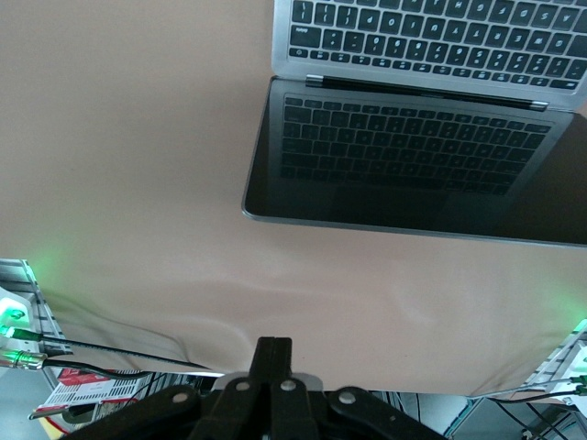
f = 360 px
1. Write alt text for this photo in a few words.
Open laptop on a pale surface, seen from above a black gripper
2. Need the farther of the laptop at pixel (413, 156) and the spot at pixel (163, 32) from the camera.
The spot at pixel (163, 32).
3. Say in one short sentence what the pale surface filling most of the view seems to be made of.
It seems to be a sheet of fabric or another flexible material, as it wrinkles near its lower edge.
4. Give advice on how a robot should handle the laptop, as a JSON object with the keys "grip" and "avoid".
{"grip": "Hold the screen gently by its outer edge to fold it, or support the base from below to lift it", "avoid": "Pressing on the glossy screen or forcing the hinge"}
